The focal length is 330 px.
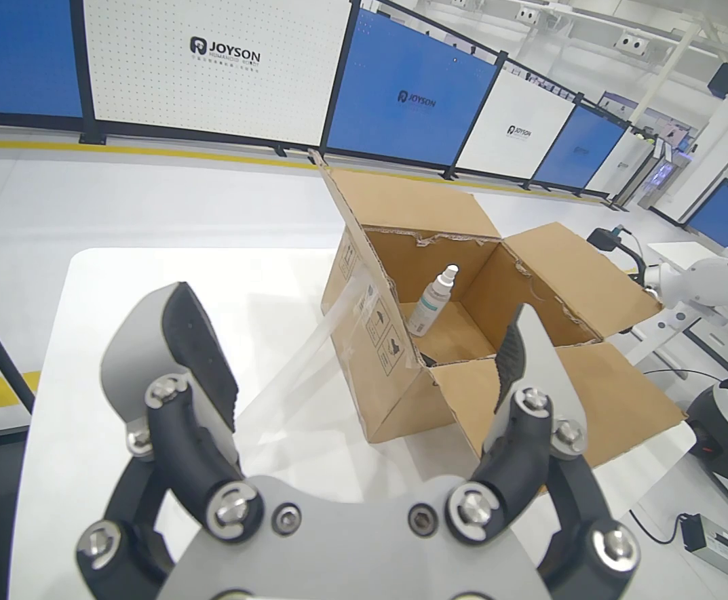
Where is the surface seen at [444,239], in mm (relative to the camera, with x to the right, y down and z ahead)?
(128, -96, 515)

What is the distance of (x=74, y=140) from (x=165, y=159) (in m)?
0.515

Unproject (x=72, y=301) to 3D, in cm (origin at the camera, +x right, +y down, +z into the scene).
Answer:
(-38.5, 0.2, 40.4)

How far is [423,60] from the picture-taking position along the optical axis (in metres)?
2.368

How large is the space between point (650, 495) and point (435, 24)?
9.908ft

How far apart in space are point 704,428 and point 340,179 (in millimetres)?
1948

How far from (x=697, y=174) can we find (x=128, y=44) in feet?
22.752

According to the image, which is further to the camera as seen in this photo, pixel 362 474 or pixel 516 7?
pixel 516 7

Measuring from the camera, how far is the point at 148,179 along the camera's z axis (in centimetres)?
173.8

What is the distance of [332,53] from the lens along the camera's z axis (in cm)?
208.6

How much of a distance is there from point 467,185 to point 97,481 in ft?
11.772

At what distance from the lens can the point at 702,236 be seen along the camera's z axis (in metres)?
4.681

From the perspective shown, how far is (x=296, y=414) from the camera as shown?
1.299ft

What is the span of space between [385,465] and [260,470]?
0.466 feet

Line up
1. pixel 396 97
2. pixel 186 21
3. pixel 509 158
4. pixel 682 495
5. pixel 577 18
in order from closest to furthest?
pixel 682 495, pixel 186 21, pixel 396 97, pixel 509 158, pixel 577 18

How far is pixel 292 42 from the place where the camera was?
193.9 centimetres

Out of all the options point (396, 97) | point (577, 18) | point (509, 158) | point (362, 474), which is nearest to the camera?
point (362, 474)

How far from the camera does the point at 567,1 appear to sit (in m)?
4.527

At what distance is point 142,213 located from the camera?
1.524 meters

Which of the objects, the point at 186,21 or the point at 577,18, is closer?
the point at 186,21

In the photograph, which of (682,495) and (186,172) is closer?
(682,495)

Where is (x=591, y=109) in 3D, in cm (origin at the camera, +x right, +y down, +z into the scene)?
(253.3, -212.2, 345.9)

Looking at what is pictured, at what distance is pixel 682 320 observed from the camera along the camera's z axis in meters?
1.309
